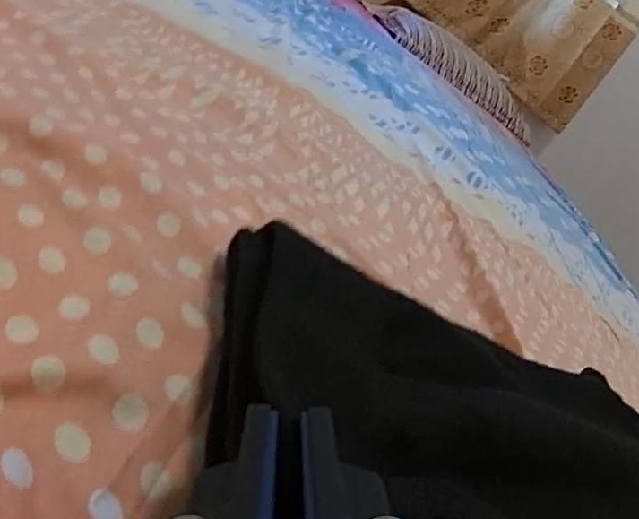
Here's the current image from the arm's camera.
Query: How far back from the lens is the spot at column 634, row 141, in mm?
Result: 2087
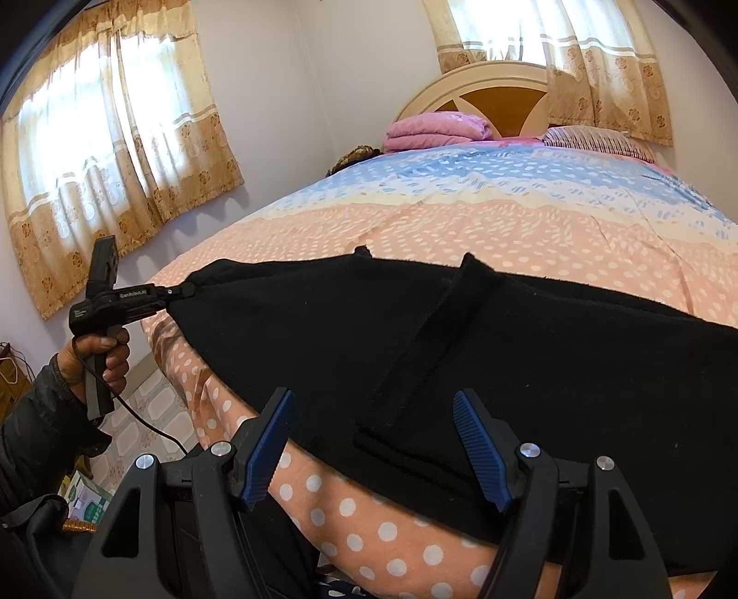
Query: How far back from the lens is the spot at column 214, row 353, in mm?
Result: 218
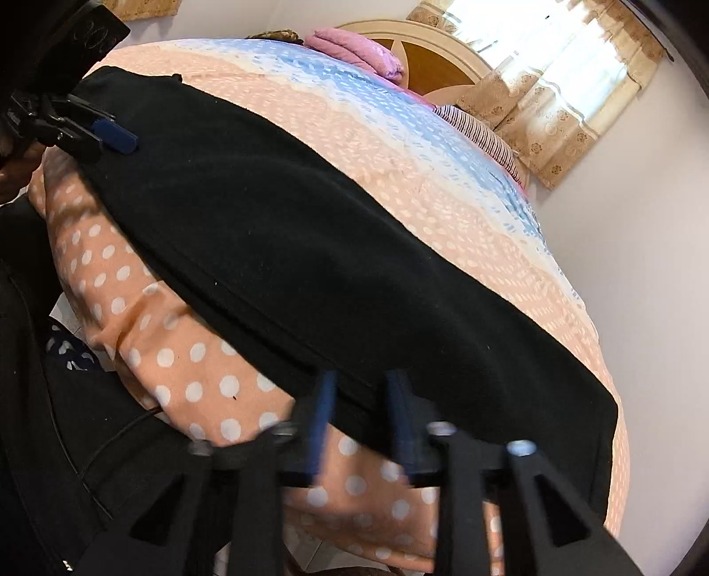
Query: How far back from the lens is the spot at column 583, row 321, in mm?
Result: 415
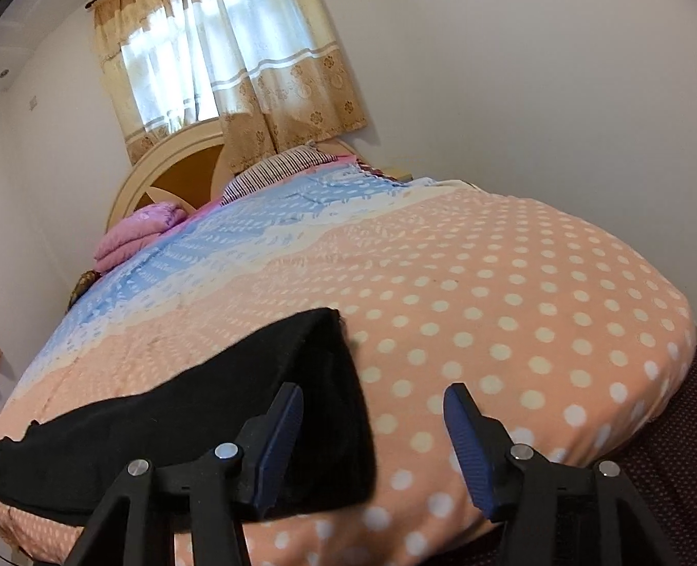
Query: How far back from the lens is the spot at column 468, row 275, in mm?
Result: 190
